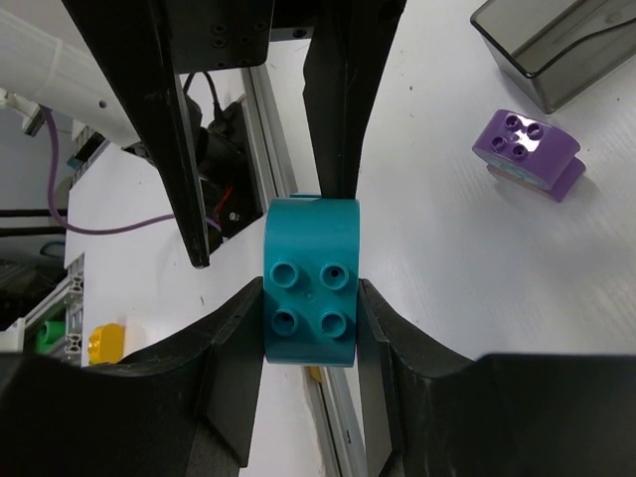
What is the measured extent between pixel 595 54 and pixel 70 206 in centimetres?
103.4

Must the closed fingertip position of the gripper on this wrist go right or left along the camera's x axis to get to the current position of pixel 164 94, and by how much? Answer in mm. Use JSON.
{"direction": "left", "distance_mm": 40}

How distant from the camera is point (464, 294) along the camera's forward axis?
313mm

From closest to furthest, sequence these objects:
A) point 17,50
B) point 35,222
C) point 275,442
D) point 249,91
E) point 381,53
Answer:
point 381,53, point 17,50, point 275,442, point 249,91, point 35,222

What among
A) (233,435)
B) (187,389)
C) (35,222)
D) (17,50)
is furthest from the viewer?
(35,222)

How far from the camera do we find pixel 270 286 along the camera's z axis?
0.13 meters

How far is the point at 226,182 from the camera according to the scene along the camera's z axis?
517 mm

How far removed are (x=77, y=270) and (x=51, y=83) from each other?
57.2 cm

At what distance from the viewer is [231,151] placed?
19.70 inches

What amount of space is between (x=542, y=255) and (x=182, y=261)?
0.47 metres

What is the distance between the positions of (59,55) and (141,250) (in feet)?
1.22

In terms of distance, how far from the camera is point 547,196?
28.8 cm

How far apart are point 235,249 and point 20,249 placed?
258.7 centimetres

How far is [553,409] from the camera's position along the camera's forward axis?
3.1cm

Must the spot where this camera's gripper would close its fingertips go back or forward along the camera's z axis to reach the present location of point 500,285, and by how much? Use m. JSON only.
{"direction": "forward", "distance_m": 0.150}

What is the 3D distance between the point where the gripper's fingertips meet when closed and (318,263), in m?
0.02

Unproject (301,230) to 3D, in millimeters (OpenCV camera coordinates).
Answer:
(-8, -2, 131)

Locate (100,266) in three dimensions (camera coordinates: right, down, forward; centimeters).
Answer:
(-43.4, 6.0, 74.3)

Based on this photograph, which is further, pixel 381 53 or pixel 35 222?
pixel 35 222

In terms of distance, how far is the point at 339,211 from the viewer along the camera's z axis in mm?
135

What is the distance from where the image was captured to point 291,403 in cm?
38.7

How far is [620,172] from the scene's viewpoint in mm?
267

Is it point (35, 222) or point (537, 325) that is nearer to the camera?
point (537, 325)

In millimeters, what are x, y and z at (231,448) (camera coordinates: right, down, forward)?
(-22, 50, 90)

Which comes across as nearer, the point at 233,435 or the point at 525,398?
the point at 525,398

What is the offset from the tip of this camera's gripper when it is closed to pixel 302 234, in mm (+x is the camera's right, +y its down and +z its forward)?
(-2, -20, -19)

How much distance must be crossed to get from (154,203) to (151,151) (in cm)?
59.9
